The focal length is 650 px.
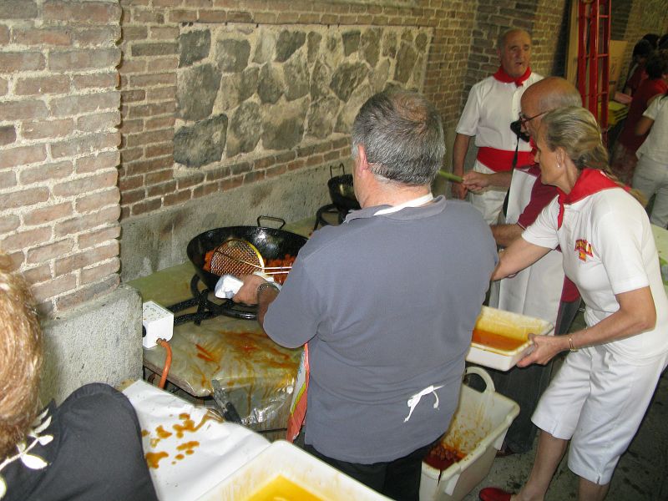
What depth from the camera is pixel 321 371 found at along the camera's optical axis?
2254mm

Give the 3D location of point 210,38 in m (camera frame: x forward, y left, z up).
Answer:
(4.11, 0.78, 1.33)

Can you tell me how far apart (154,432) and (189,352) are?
2.47ft

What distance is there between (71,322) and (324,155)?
339cm

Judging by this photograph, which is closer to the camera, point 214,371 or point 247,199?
point 214,371

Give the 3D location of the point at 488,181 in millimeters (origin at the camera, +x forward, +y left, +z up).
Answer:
(4805, -1141, 507)

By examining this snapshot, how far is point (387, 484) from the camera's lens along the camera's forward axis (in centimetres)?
254

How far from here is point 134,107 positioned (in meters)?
3.71

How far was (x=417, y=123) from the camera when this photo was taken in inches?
81.0

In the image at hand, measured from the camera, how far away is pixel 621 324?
2.72 meters

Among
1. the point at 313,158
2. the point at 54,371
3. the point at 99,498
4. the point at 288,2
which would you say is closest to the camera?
the point at 99,498

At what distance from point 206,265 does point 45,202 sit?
1340mm

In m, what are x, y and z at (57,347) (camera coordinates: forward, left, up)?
(2.55, 1.08, -0.38)

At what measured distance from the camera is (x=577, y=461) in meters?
3.18

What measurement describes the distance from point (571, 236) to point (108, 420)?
231 cm

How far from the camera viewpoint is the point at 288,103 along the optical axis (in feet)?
16.5

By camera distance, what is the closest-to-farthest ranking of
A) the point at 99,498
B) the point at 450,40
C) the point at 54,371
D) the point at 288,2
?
1. the point at 99,498
2. the point at 54,371
3. the point at 288,2
4. the point at 450,40

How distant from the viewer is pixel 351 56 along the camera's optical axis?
558cm

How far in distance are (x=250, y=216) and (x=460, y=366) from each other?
9.02ft

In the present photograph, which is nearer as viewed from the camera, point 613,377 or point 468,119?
point 613,377

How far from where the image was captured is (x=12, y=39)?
6.75 feet

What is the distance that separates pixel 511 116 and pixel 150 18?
11.1ft
